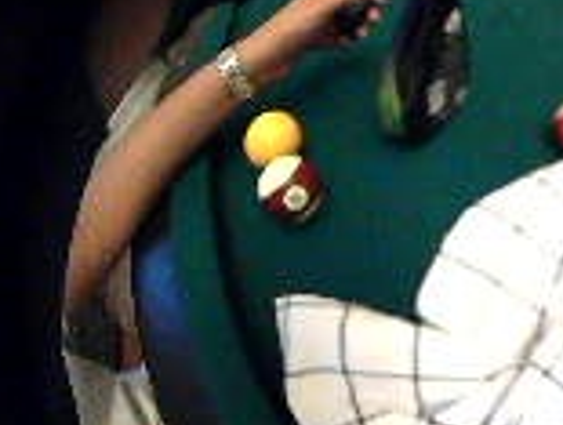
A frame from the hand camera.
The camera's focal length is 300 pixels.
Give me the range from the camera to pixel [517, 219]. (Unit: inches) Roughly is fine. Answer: 8
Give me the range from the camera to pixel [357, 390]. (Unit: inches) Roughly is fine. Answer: 8
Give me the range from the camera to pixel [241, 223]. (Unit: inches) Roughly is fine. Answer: 13
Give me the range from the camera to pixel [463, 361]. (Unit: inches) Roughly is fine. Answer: 6
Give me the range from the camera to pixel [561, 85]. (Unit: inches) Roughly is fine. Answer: 10
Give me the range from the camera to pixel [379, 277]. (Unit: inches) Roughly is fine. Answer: 9
